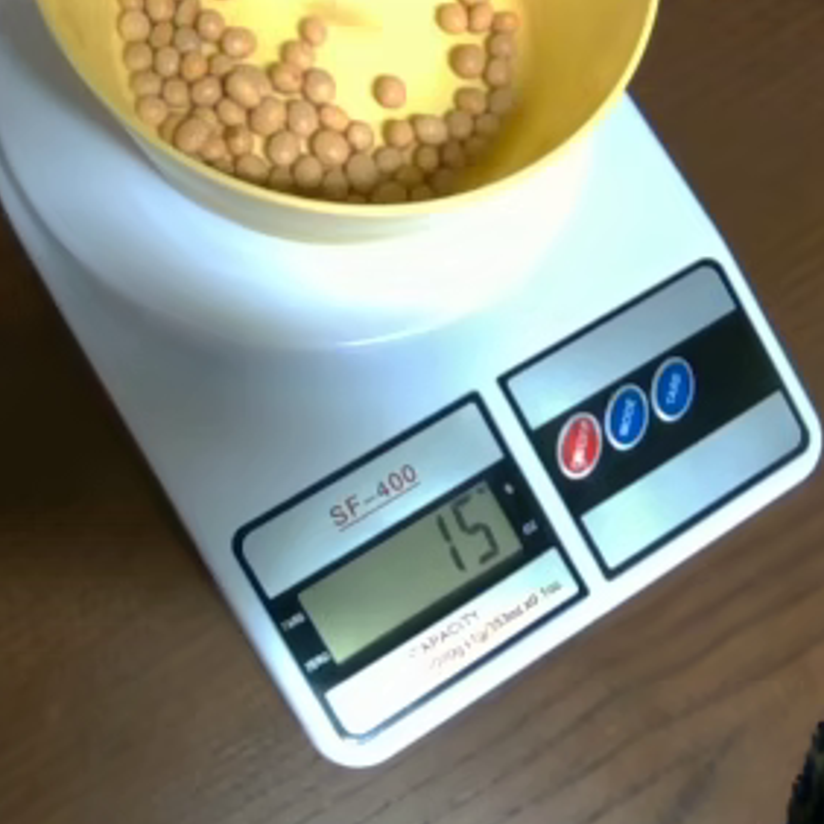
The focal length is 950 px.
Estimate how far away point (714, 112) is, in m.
0.273
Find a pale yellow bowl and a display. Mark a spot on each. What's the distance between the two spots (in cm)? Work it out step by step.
Pale yellow bowl: at (585, 51), depth ~ 19.3 cm
Display: at (436, 556), depth ~ 21.9 cm
Difference across the image ~ 10.9 cm
Depth difference = 21.9 - 19.3 = 2.6 cm
Straight-line distance = sqrt(difference across the image**2 + depth difference**2) = sqrt(10.9**2 + 2.6**2) = 11.2 cm
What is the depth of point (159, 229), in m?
0.209
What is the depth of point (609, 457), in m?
0.230
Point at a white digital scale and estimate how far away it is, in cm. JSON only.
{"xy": [448, 454], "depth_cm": 22.2}
